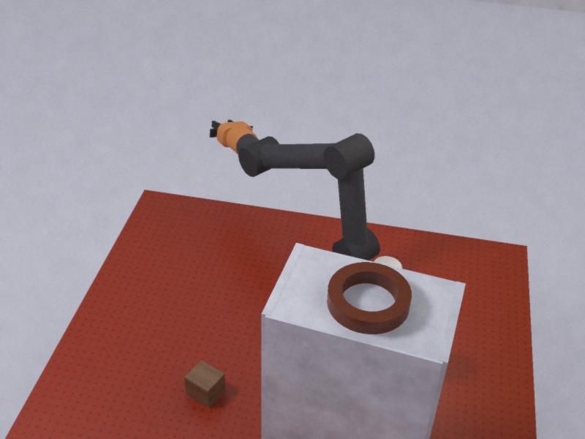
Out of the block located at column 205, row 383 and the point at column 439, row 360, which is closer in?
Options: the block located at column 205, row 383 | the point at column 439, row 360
the point at column 439, row 360
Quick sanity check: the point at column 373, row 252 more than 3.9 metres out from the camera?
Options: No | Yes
No
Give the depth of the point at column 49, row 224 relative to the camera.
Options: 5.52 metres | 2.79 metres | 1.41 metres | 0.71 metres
2.79 metres
